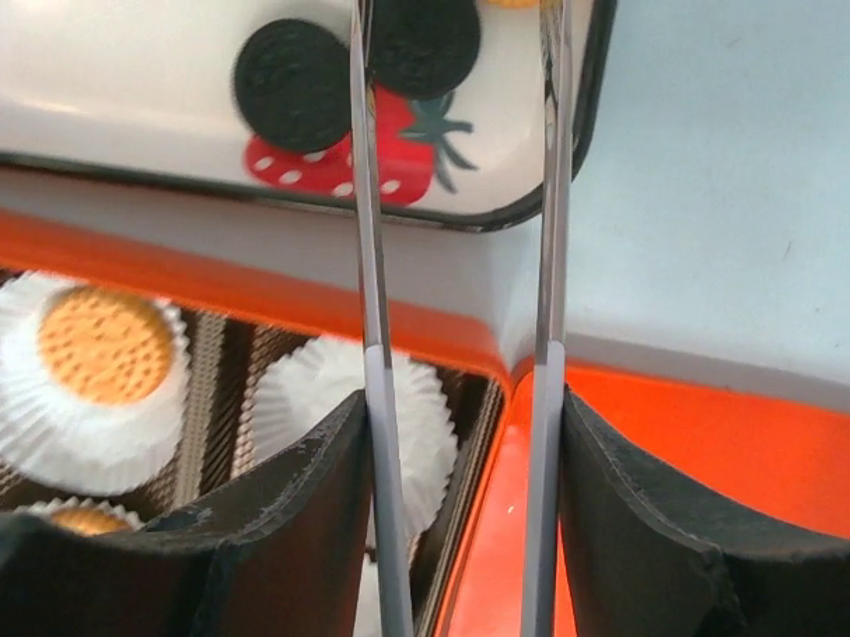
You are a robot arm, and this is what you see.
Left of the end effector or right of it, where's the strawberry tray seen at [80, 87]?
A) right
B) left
B) left
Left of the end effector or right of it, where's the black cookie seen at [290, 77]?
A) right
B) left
B) left
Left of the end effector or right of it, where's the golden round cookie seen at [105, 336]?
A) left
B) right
A) left
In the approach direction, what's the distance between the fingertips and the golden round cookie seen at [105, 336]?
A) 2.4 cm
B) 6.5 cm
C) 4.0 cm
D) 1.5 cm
B) 6.5 cm
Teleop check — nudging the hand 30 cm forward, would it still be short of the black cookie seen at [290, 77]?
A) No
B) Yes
A) No
